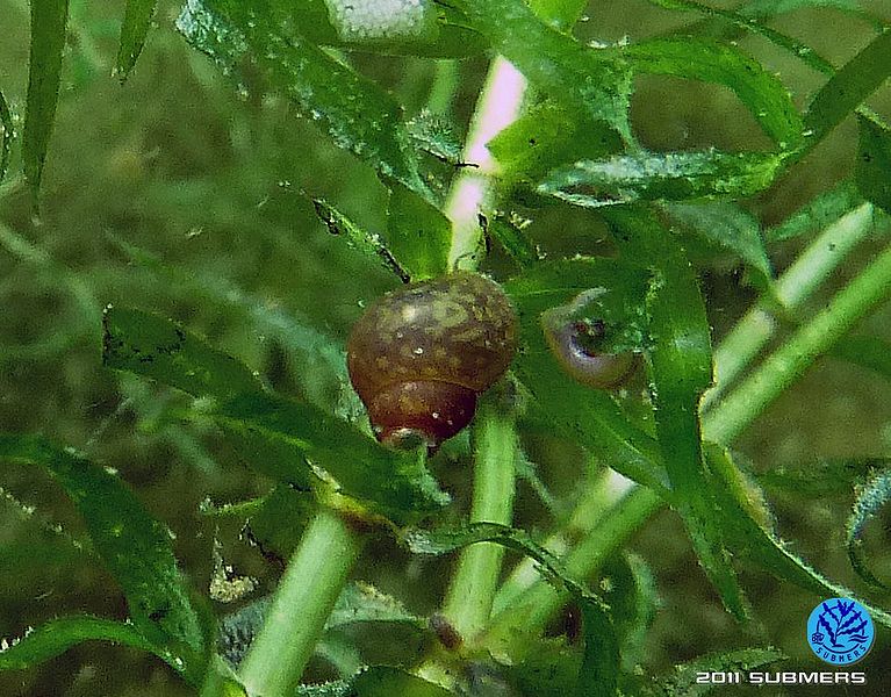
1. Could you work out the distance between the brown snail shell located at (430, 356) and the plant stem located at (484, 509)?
1.6 centimeters
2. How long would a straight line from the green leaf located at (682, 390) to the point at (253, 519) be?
2.4 centimeters
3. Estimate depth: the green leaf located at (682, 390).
6.4 centimeters
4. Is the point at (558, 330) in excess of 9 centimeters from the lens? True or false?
false
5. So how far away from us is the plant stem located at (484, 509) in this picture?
7.7 centimeters
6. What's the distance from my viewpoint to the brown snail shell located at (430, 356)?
6.4 centimeters
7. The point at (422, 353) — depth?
6.4 centimeters
